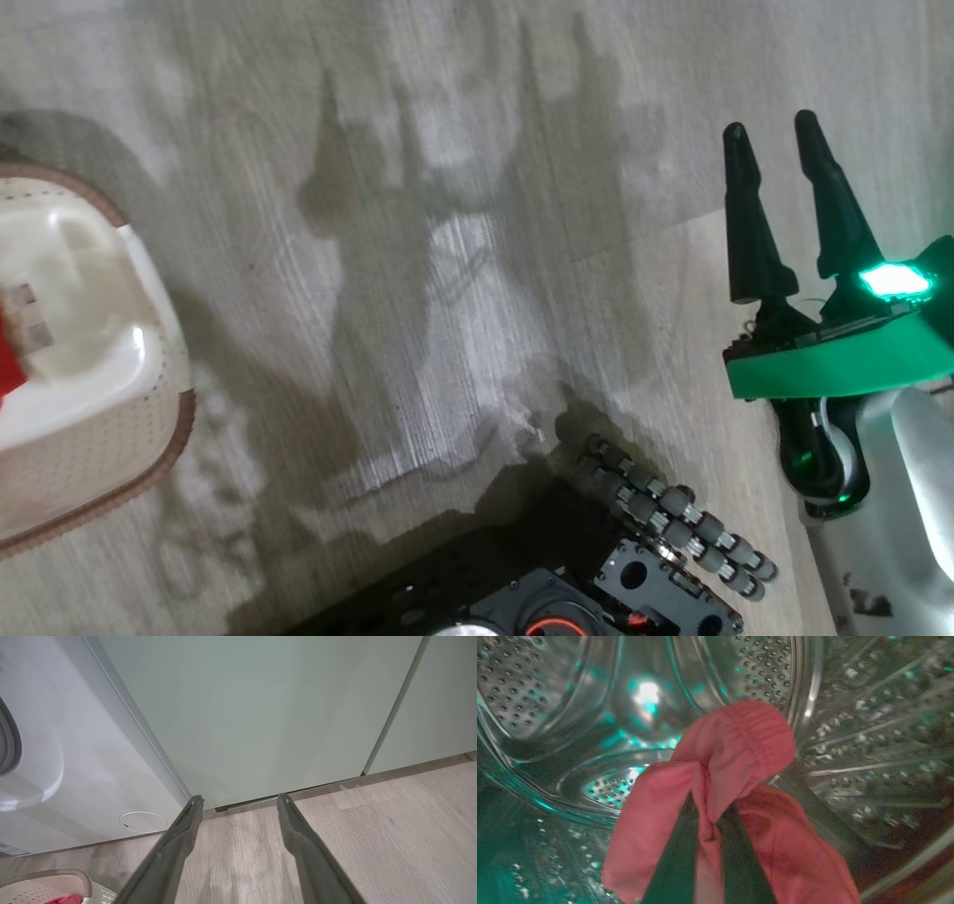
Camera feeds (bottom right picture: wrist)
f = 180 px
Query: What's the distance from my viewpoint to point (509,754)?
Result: 21 centimeters.
